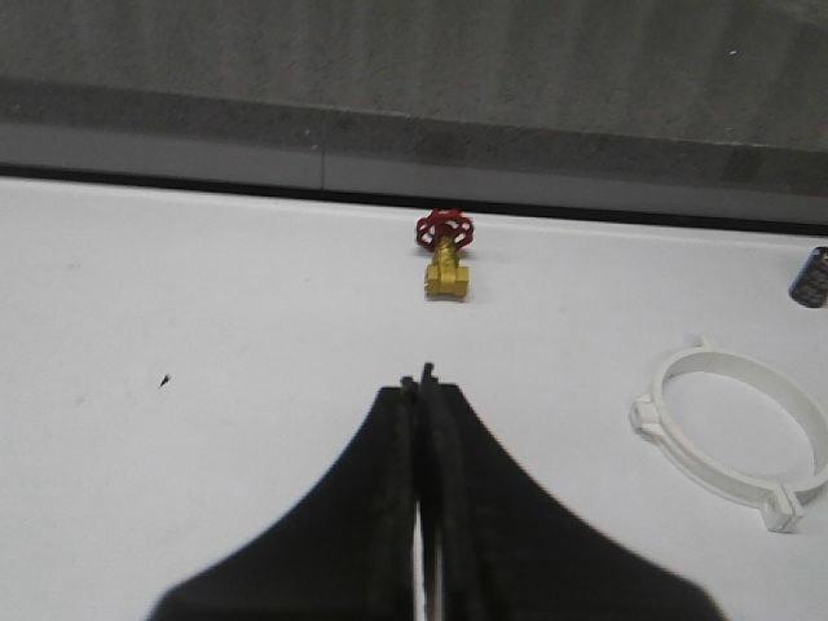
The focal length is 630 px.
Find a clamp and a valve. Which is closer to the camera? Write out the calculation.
Clamp: pixel (778, 498), depth ≈ 38.6 cm
Valve: pixel (444, 232), depth ≈ 54.9 cm
Depths: 38.6 < 54.9
Answer: clamp
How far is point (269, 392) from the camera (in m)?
0.433
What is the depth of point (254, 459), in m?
0.392
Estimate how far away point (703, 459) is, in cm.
40.2
